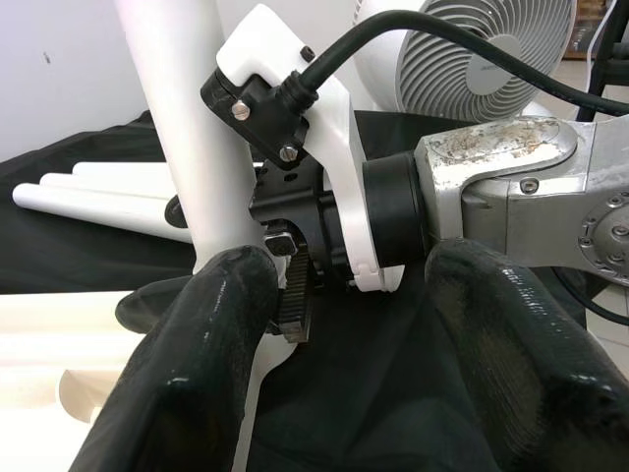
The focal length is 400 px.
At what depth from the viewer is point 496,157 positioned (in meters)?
0.139

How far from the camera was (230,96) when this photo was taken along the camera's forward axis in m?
0.118

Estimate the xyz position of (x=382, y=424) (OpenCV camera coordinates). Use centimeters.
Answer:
(2.8, 8.1, 17.0)

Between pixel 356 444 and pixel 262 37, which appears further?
pixel 356 444

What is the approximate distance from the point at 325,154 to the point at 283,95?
2.6 centimetres

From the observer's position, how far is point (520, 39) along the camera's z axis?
43.8cm

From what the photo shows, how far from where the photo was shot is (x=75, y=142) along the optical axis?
1.316 feet

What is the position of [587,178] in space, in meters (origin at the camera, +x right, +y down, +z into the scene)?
(0.090, -0.019, 0.132)

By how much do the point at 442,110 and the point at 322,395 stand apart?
1.273 feet

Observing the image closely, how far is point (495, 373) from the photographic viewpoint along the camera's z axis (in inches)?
2.65

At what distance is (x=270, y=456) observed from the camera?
0.531 feet

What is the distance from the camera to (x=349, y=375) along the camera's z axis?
7.41 inches

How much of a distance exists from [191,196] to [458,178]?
9.9 centimetres

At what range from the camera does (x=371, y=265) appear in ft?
0.487

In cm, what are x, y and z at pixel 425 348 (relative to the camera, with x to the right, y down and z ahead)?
(5.3, 5.5, 19.6)

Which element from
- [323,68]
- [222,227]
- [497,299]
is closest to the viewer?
[497,299]

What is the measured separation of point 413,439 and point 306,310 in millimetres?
78

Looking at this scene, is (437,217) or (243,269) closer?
(243,269)

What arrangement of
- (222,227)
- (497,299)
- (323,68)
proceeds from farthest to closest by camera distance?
1. (222,227)
2. (323,68)
3. (497,299)

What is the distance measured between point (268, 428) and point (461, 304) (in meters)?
0.123

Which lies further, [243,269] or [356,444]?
[356,444]

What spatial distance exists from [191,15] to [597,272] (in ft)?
0.552

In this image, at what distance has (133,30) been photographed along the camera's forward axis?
0.130m
